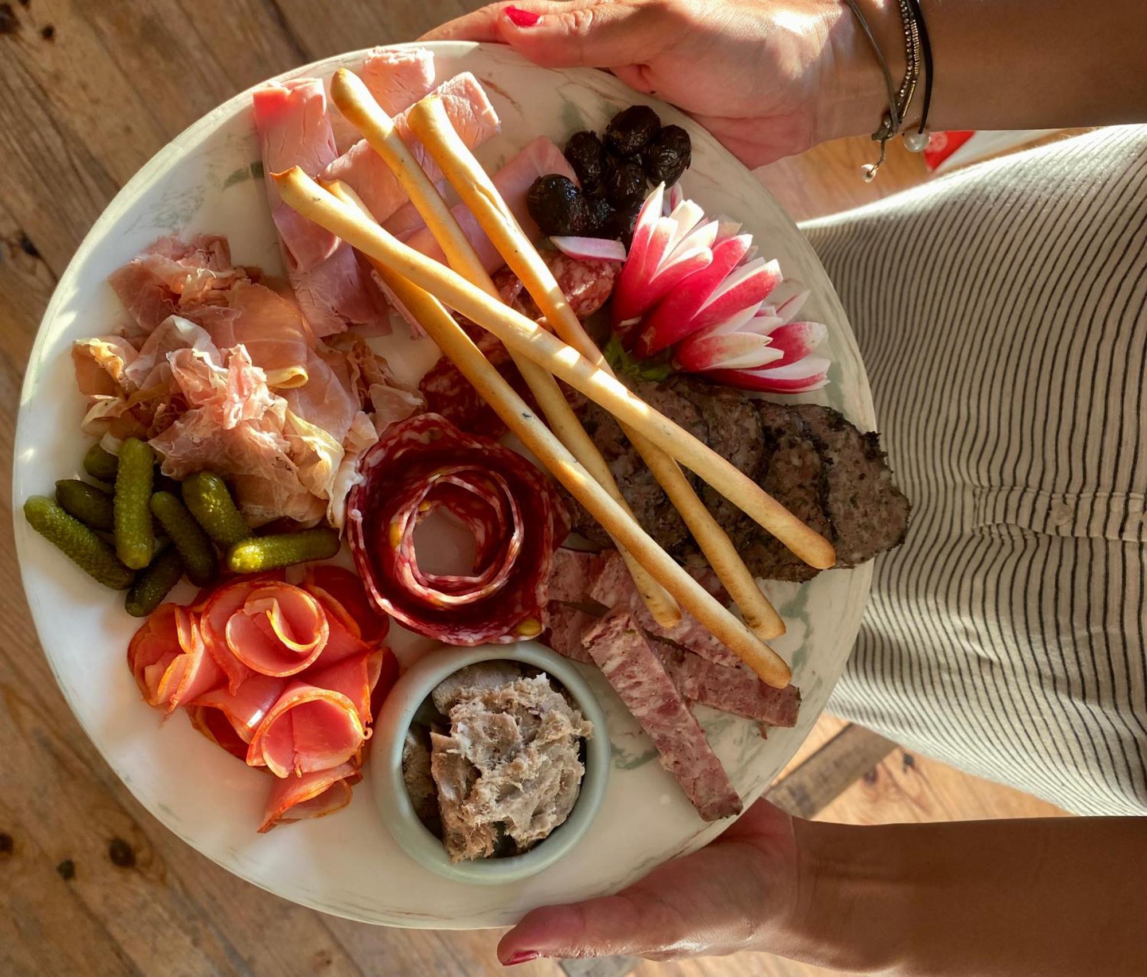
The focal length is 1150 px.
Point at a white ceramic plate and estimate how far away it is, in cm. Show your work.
Position in the image: (199, 766)
Edges: (296, 71), (475, 925)
Span in the image = sqrt((475 - 296)^2 + (925 - 71)^2) = 873 px
Actual span ≈ 29.8 cm
Distance = focal length * actual span / span in the image = 1150 * 29.8 / 873 = 39.3 cm
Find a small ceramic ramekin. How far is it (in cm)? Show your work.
Position in the image: (393, 763)
Edges: (370, 763), (609, 763)
Span in the image = 609 - 370 = 239 px
Actual span ≈ 8.0 cm
Distance = focal length * actual span / span in the image = 1150 * 8.0 / 239 = 38.5 cm
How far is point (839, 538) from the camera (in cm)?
40.7
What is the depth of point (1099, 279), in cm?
37.4
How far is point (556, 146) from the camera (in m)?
0.408
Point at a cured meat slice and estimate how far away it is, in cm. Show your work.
Position in the image: (300, 236)
Edges: (277, 82), (342, 330)
Span in the image = sqrt((342 - 277)^2 + (330 - 82)^2) = 256 px
Actual span ≈ 8.6 cm
Distance = focal length * actual span / span in the image = 1150 * 8.6 / 256 = 38.6 cm
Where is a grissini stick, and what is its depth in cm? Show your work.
Position in the image: (553, 359)
Edges: (273, 175), (833, 556)
Span in the image = sqrt((833 - 273)^2 + (556 - 175)^2) = 677 px
Actual span ≈ 22.2 cm
Distance = focal length * actual span / span in the image = 1150 * 22.2 / 677 = 37.7 cm
